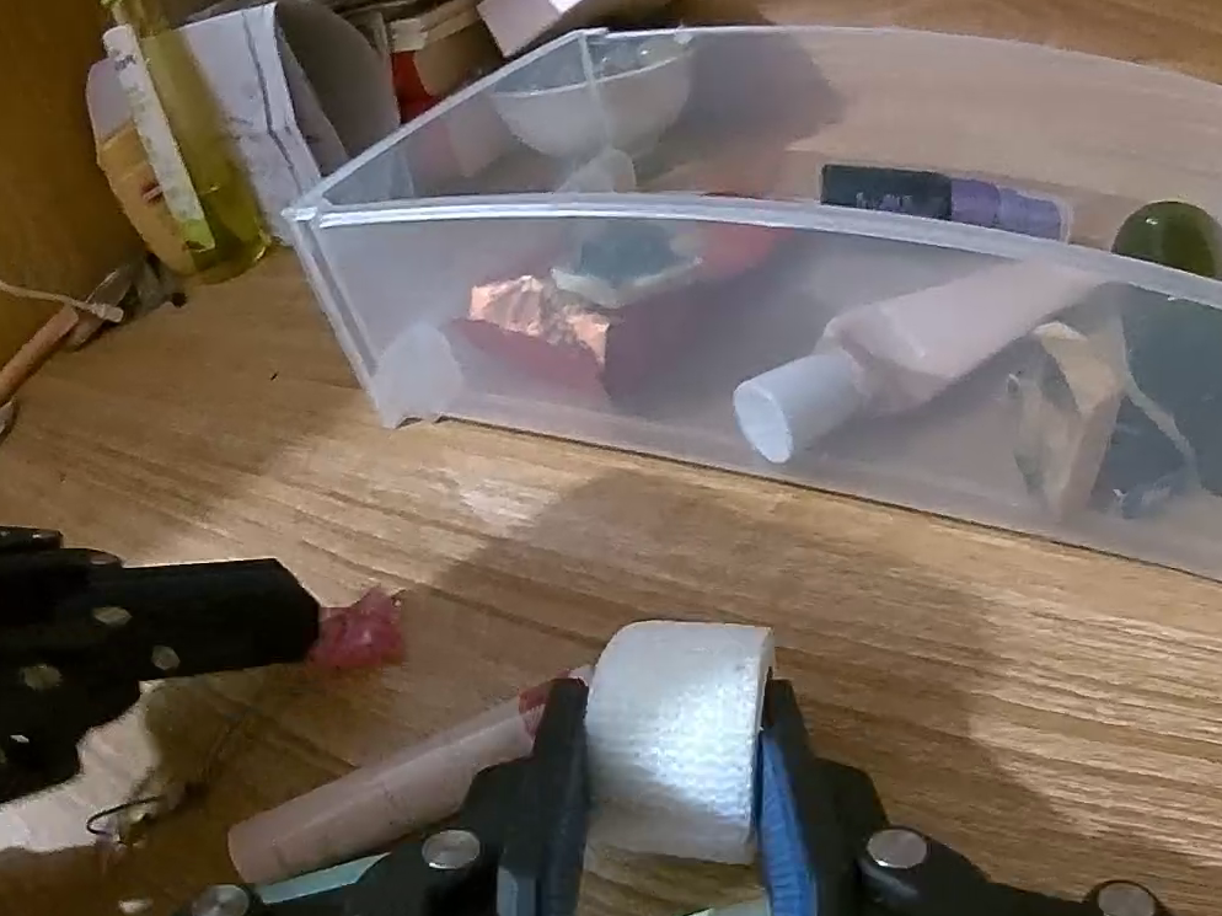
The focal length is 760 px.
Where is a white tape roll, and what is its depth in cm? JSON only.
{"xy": [679, 692], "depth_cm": 10.7}
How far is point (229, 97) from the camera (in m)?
0.287
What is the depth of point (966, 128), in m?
0.228
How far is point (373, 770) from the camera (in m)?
0.135
